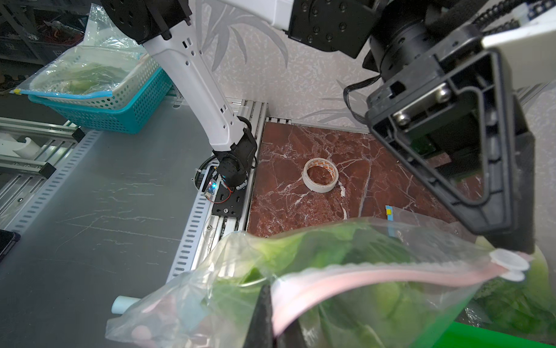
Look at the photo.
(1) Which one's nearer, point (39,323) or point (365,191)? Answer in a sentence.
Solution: It looks like point (39,323) is nearer.
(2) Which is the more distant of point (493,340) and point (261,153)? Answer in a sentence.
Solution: Point (261,153) is the farther one.
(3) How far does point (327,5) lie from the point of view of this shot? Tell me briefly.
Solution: Maybe 177 mm.
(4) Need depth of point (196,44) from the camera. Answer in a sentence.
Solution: I'd estimate 306 mm.
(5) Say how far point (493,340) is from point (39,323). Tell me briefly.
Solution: About 739 mm.
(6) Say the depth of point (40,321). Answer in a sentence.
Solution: Point (40,321) sits about 346 mm away.
